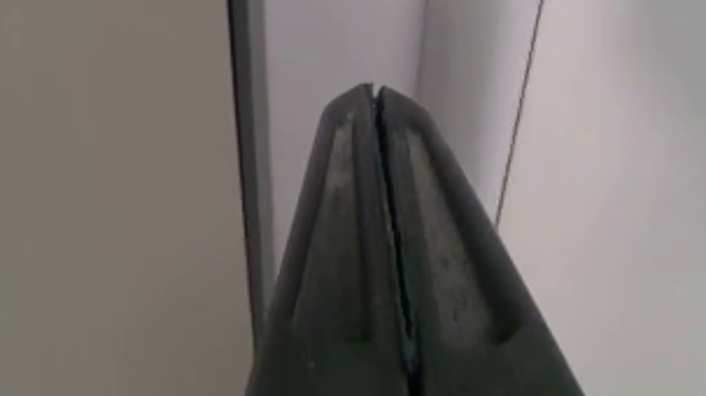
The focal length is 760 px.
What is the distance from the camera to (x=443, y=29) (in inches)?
25.52

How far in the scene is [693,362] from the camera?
676mm

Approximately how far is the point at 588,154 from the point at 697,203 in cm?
9.9

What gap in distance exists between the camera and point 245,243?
1.864 ft

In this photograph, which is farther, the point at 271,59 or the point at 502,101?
the point at 271,59

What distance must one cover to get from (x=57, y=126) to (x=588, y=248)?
382 millimetres

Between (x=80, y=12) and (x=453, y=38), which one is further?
(x=453, y=38)

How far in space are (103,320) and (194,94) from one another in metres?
0.23

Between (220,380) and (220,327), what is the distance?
2.74 inches

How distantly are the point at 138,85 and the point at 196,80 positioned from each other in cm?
3.7

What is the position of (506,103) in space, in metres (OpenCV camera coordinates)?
(0.097, -0.061, 0.488)

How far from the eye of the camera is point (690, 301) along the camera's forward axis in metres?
0.62

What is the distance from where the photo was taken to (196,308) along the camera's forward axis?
606 millimetres

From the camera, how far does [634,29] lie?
45.6cm

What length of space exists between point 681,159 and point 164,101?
0.34 metres

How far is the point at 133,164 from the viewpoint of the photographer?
1.676 ft

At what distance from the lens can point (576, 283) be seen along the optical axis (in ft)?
1.95

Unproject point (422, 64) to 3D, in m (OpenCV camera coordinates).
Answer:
(0.067, -0.133, 0.749)

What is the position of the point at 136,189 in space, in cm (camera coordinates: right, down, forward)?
(-15.1, -0.6, 52.5)

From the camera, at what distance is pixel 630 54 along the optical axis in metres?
0.47

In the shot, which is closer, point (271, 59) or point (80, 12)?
point (80, 12)
